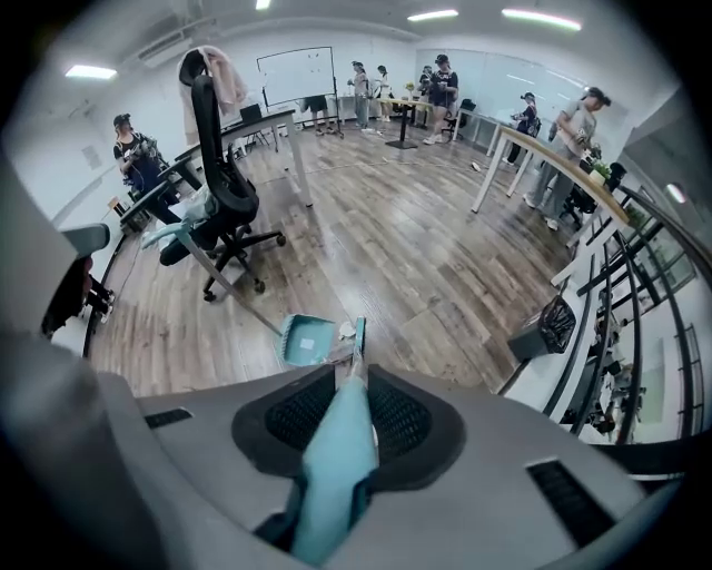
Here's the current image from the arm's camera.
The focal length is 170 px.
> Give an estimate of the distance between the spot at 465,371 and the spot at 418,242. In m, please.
0.83
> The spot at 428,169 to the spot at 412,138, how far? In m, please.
1.68
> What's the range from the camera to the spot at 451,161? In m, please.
1.92
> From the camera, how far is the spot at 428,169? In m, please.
1.73
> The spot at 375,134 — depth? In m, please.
2.74
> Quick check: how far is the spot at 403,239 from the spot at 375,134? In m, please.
3.20
